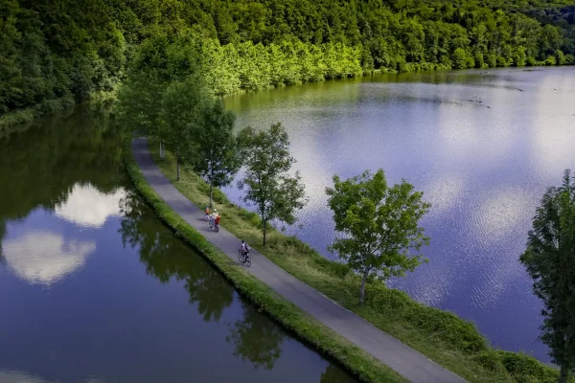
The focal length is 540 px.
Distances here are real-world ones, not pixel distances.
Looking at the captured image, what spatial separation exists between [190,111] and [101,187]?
811 cm

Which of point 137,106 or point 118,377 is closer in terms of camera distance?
point 118,377

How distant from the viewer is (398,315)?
2005 cm

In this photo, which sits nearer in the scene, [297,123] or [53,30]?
[297,123]

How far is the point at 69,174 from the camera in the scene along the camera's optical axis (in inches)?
1583

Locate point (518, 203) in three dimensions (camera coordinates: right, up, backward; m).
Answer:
(14.57, -0.75, -34.12)

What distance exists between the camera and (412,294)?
76.7 ft

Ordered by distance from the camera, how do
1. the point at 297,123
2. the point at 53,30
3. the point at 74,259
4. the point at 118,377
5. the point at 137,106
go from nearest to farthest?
the point at 118,377, the point at 74,259, the point at 137,106, the point at 297,123, the point at 53,30

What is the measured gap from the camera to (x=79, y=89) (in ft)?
234

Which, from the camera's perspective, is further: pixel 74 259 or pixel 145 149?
pixel 145 149

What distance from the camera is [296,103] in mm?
73188

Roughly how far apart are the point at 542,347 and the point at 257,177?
14458 mm

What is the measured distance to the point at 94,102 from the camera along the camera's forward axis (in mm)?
74125

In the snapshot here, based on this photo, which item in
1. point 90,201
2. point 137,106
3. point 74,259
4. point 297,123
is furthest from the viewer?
point 297,123

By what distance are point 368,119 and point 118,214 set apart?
36969 mm

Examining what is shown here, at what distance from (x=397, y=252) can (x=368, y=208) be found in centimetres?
204

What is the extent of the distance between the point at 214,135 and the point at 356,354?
17.0 metres

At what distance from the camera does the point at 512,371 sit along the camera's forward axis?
55.8 feet

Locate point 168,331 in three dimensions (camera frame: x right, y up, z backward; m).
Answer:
(-4.44, -5.22, -20.17)

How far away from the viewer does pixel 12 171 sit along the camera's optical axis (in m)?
40.6

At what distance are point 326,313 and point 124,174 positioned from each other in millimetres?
24987

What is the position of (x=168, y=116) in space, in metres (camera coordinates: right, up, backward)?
(-8.39, 5.29, -38.12)

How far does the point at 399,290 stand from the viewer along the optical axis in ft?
74.7
